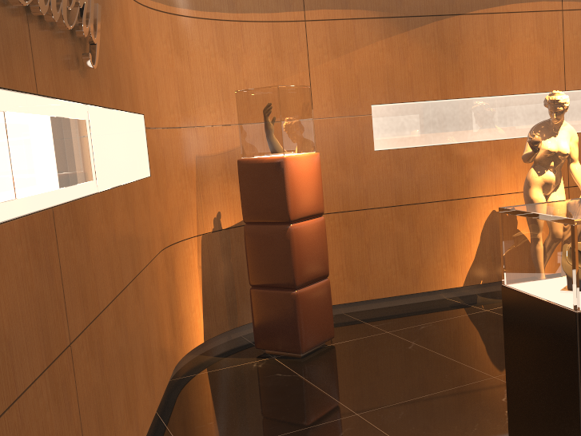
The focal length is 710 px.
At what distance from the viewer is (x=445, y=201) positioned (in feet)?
21.3

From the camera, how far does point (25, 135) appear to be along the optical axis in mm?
2415

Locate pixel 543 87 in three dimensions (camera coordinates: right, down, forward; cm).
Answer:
(239, -123, 659)

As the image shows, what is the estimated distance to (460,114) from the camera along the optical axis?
6.45 meters

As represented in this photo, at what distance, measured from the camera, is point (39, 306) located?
7.80 ft

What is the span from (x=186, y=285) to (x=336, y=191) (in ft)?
5.51

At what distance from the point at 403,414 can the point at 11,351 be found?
252cm

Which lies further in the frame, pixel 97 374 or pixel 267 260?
pixel 267 260

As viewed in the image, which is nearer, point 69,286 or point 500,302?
point 69,286

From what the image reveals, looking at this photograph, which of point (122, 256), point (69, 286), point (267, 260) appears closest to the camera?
point (69, 286)

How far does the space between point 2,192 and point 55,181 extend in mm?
529

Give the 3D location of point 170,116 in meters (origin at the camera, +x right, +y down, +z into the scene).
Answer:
(-0.87, -0.74, 5.22)

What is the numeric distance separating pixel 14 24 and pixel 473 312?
466 centimetres

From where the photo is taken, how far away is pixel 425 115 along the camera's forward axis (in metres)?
6.37

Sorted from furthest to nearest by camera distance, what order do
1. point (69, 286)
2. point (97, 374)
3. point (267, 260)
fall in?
point (267, 260), point (97, 374), point (69, 286)

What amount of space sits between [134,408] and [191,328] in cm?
175

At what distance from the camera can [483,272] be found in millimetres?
6638

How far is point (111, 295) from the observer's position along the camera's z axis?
3364 mm

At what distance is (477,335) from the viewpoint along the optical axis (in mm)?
5385

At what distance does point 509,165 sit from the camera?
6590 millimetres

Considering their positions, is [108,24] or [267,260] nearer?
[108,24]

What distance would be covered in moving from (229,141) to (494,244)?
2.71 m

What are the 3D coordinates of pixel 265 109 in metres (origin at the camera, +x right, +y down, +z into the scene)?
(-0.18, -0.78, 5.13)
